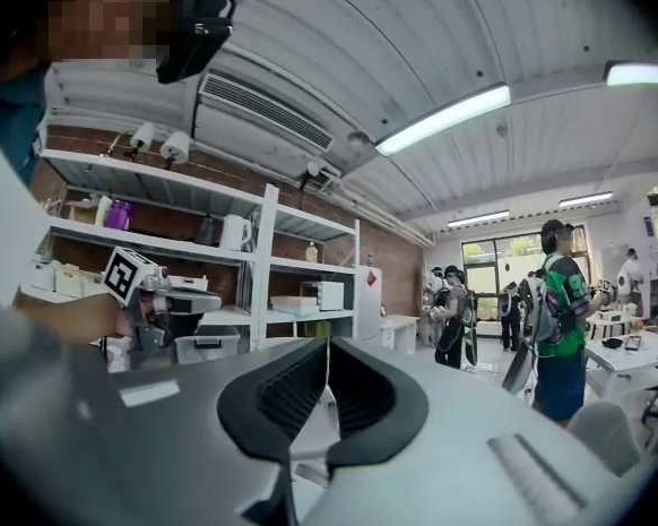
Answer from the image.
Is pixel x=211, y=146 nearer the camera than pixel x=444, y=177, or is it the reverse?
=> pixel x=211, y=146
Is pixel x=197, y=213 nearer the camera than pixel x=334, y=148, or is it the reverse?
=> pixel x=197, y=213
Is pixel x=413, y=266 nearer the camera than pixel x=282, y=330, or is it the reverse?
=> pixel x=282, y=330
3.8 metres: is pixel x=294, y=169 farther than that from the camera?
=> no
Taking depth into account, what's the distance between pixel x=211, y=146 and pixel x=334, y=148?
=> 1.39 metres
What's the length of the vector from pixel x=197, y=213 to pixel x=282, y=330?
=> 1.50 metres
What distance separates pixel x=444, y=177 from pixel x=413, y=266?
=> 2.63 metres
